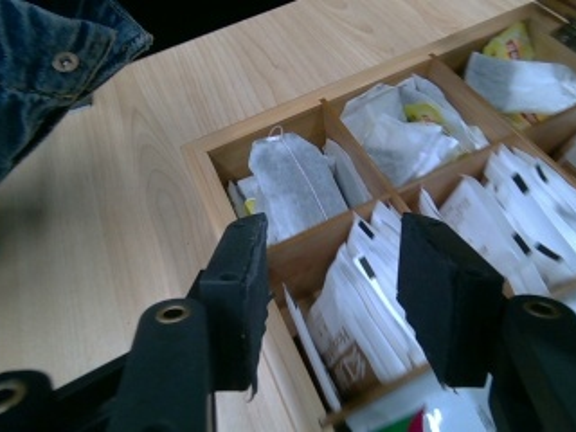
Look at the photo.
Tell me how far into the scene the point at x=326, y=380 sits, measured from the camera. Use cm. Answer in JSON.

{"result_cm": 13.8}

the point at x=114, y=350 vs the point at x=425, y=170, which is further away
Answer in JSON.

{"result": "point at x=114, y=350"}

Which is the more distant of the point at x=445, y=148 and the point at x=400, y=411? Answer in JSON.

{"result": "point at x=445, y=148"}

Given 10 cm, is the point at x=389, y=63 nearer the camera than that? Answer in JSON.

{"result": false}

